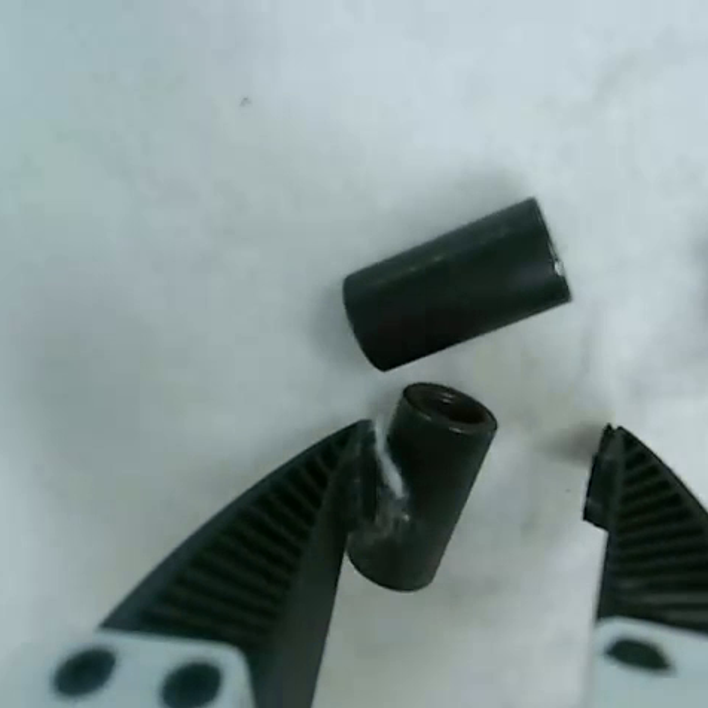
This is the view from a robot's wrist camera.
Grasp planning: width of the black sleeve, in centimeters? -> My estimate is 1.8 centimeters.
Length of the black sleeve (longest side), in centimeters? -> About 4.2 centimeters, I think.
